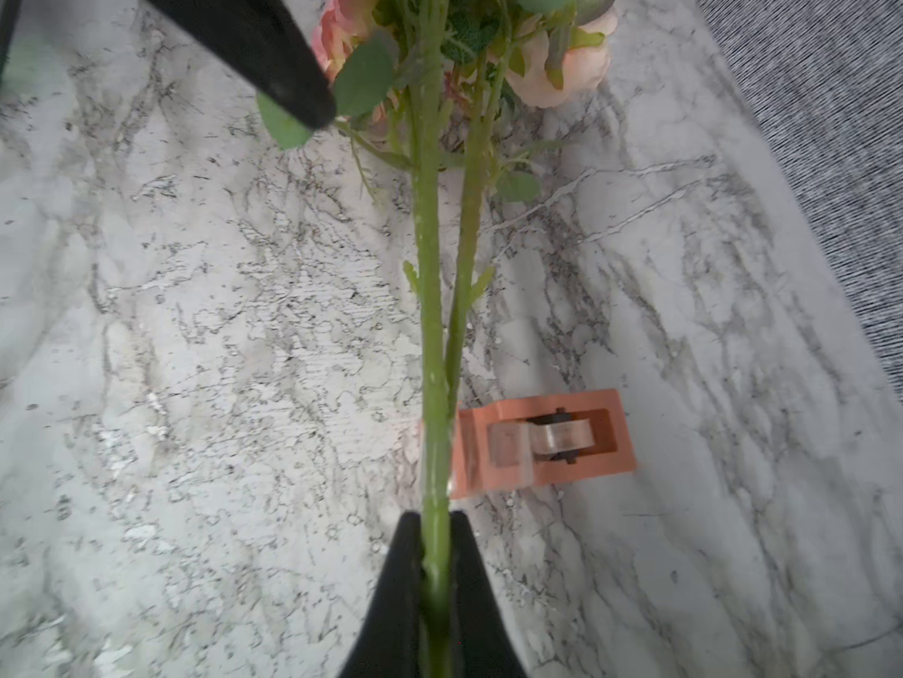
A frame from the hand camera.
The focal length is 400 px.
Quick check: fingertips to the tape at (x=549, y=441), along the approach axis, how far (centimeters)? Answer: 10.1 centimetres more.
Is the arm lined up on the tape at (x=549, y=441), give or take 4 centimetres? Write 1 for yes and 0 for no. Answer: 0
